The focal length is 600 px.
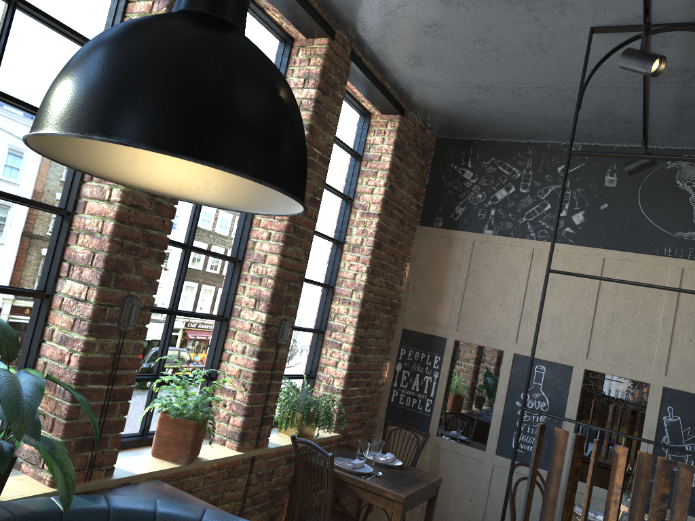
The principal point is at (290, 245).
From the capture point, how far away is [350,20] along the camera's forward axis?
3445mm

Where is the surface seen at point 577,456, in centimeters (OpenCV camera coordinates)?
(129, 95, 268)

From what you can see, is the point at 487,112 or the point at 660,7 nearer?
the point at 660,7

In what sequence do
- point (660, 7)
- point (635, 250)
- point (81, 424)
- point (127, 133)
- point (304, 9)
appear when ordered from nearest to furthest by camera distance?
point (127, 133) → point (81, 424) → point (660, 7) → point (304, 9) → point (635, 250)

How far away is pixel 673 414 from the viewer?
3967mm

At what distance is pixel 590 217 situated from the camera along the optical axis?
446cm

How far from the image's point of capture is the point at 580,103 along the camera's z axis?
2938 millimetres

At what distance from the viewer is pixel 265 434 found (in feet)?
11.4

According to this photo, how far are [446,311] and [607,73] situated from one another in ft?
7.07

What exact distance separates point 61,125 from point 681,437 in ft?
14.5

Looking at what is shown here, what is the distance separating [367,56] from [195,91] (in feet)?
10.5

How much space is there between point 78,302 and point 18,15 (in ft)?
3.54

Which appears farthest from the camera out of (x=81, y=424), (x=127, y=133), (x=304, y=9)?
(x=304, y=9)

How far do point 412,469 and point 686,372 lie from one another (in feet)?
6.32

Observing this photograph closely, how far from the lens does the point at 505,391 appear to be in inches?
177

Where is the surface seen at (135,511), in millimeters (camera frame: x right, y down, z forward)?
(-568, 978, 2197)

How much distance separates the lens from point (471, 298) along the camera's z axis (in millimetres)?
4765

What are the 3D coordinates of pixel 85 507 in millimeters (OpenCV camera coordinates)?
(-724, 932, 2122)

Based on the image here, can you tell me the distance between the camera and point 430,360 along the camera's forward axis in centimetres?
483

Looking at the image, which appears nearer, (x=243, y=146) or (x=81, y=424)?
(x=243, y=146)

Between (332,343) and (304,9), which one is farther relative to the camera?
(332,343)

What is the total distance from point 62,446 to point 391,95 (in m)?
3.22

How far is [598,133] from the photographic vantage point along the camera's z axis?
14.2 ft
